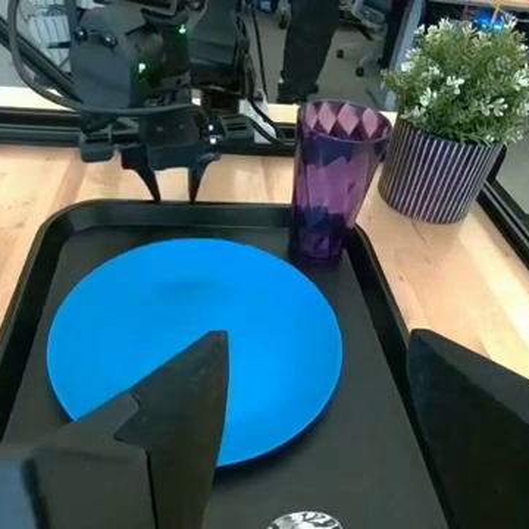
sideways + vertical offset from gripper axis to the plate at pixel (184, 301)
Left by 90 millimeters and down by 124 millimeters

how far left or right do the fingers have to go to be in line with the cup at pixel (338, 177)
Right by 51 millimeters

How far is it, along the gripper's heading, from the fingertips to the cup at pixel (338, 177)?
346 millimeters

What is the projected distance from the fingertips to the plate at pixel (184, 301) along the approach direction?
308 millimeters

